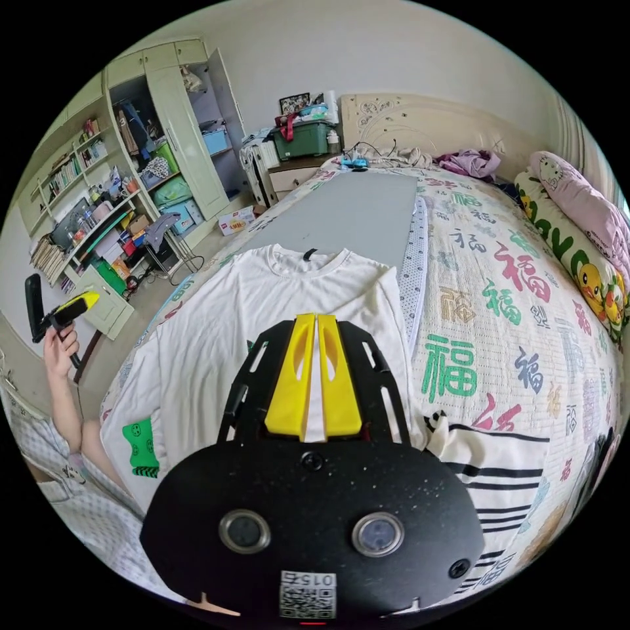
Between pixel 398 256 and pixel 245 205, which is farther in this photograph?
pixel 245 205

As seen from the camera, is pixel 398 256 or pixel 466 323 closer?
pixel 466 323

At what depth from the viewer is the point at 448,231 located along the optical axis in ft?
1.676

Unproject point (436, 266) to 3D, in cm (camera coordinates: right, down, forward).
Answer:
(32.8, -14.7, 42.6)

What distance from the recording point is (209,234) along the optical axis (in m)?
2.244

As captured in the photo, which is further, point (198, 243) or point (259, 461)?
point (198, 243)

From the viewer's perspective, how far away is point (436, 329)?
1.081 ft

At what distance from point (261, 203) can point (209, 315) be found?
7.384 feet

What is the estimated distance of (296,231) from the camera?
2.035 feet

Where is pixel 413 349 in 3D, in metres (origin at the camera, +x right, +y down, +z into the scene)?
(0.183, 0.054, 0.316)

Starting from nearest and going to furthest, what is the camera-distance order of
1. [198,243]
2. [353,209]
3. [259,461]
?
[259,461]
[353,209]
[198,243]

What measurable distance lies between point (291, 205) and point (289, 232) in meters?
0.341

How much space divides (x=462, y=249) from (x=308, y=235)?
1.682ft

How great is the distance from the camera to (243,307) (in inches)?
17.17

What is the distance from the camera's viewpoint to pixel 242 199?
8.382ft

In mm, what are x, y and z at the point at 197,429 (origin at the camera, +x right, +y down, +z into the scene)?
(-216, 200, 264)

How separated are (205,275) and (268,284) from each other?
319 millimetres

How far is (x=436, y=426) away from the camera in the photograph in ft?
0.630

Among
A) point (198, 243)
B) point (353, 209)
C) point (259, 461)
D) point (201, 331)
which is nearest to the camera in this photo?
point (259, 461)

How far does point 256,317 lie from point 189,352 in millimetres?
191

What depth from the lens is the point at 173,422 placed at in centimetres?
27.3

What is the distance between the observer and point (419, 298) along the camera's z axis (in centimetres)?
37.5

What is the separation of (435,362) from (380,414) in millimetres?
308
